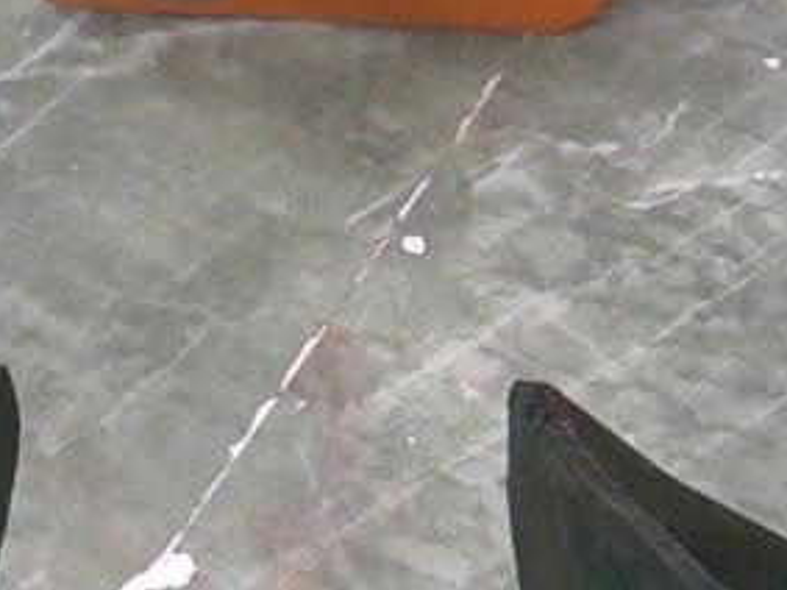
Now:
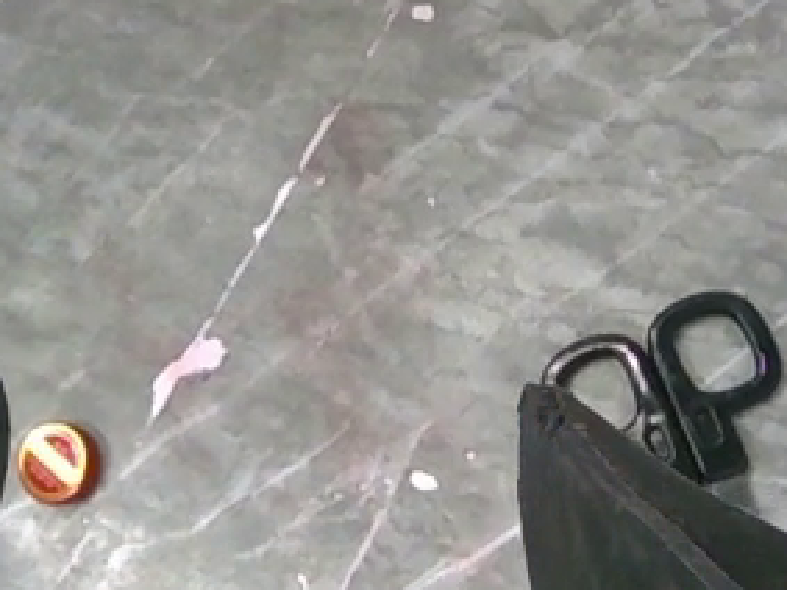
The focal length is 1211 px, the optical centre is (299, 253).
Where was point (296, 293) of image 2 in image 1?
[269, 517]
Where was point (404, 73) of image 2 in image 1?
[391, 304]
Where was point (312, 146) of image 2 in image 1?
[295, 367]
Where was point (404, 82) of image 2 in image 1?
[391, 313]
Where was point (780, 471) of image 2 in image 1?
out of view
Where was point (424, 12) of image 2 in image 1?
[415, 244]
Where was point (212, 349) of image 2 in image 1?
[181, 565]
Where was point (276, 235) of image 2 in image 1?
[253, 454]
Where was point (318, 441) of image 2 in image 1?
out of view
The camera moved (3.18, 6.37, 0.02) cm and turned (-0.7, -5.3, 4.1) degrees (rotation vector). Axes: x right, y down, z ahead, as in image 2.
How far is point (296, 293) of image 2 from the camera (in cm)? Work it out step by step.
Match in image 1: (269, 517)
Lens distortion: small
With the camera's turn undone = (269, 517) rotated by (0.7, 5.3, -4.1) degrees = (399, 500)
Disparity in y = 500 - 293 = 207 px
Pixels from centre = 500 - 253 = 247 px
Depth = (focal length · move down - pixels from centre · move ahead) / disparity = (1211 · 6.37 - 247 · 0.02) / 207 = (7714.07 - 4.94) / 207 = 7709.13 / 207 = 37.2 cm
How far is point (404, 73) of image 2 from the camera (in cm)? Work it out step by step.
Match in image 1: (391, 304)
Lens distortion: small
With the camera's turn undone = (391, 304) rotated by (0.7, 5.3, -4.1) degrees = (508, 279)
Disparity in y = 279 - 73 = 206 px
Pixels from centre = 279 - 253 = 26 px
Depth = (focal length · move down - pixels from centre · move ahead) / disparity = (1211 · 6.37 - 26 · 0.02) / 206 = (7714.07 - 0.52) / 206 = 7713.55 / 206 = 37.4 cm
